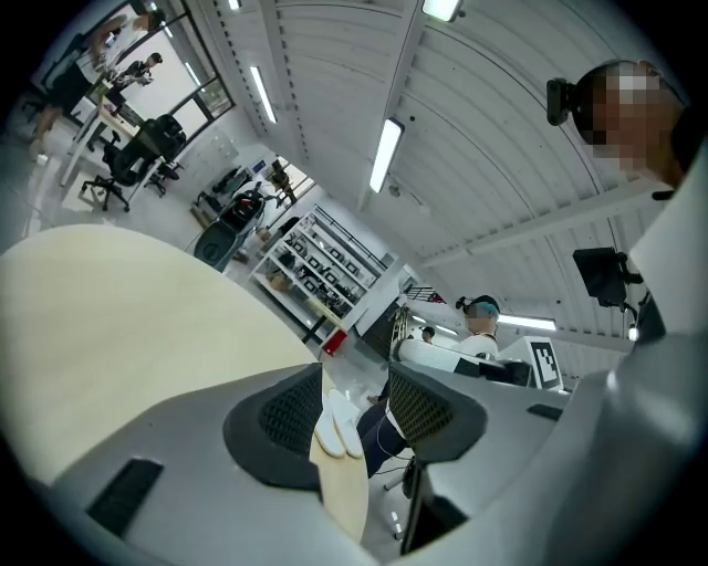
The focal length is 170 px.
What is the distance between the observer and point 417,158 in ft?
5.687

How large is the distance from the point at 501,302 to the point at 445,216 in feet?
6.657

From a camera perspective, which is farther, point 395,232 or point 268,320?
point 395,232

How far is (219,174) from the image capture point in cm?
320.1

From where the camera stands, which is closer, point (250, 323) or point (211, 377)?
point (211, 377)

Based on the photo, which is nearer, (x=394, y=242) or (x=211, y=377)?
(x=211, y=377)

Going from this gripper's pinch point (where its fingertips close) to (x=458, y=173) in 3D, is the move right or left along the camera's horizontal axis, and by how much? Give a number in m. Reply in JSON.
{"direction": "right", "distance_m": 1.146}

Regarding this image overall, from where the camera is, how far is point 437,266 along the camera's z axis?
3.564 m

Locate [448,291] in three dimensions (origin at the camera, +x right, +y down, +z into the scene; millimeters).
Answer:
(2289, 195, 3814)

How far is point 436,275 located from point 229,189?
20.050 feet

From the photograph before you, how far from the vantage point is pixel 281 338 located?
2.256 ft

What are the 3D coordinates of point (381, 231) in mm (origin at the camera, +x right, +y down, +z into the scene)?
(596, -1217, 3795)

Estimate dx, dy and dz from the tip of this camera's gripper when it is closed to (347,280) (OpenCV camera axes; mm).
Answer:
(-164, -117, 3251)

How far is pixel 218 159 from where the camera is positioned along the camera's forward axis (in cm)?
281.8

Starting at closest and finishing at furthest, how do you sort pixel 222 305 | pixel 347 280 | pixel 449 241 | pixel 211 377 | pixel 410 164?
pixel 211 377, pixel 222 305, pixel 410 164, pixel 449 241, pixel 347 280

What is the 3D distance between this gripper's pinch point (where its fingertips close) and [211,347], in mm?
453

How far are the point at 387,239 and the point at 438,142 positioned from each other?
97.67 inches

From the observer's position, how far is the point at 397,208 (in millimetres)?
2923

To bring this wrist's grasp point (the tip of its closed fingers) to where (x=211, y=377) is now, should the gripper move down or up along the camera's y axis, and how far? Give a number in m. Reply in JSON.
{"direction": "down", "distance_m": 0.155}

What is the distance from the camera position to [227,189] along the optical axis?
3718 mm

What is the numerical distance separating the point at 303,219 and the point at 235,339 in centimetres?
316.2

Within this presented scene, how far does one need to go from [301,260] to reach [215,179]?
3520 mm

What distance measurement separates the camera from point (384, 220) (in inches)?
144.03

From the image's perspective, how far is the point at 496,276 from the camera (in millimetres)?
2272

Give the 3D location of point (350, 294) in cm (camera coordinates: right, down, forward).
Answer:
(-11.1, 22.6, 334.5)

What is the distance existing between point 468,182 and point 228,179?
5.556m

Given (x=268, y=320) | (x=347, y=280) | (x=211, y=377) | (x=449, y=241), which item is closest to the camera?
(x=211, y=377)
